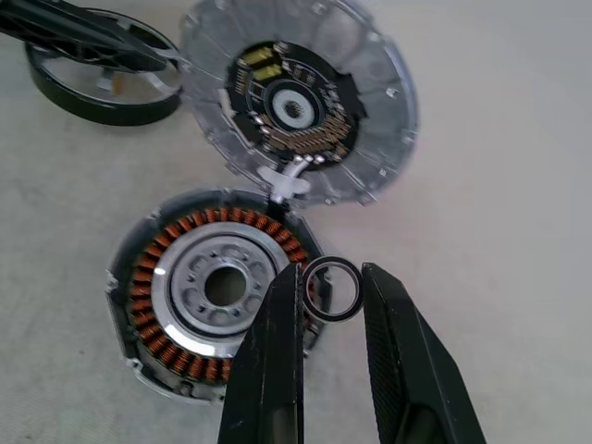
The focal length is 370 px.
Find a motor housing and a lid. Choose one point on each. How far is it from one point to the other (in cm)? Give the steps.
Motor housing: at (217, 292), depth: about 14.2 cm
Lid: at (296, 103), depth: about 12.0 cm
Difference across the image: about 7.3 cm
Depth difference = 14.2 - 12.0 = 2.2 cm
Straight-line distance = sqrt(difference across the image^2 + depth difference^2) = sqrt(7.3^2 + 2.2^2) = 7.6 cm
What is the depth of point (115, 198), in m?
0.17
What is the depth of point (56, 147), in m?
0.18
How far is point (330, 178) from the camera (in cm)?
13.2
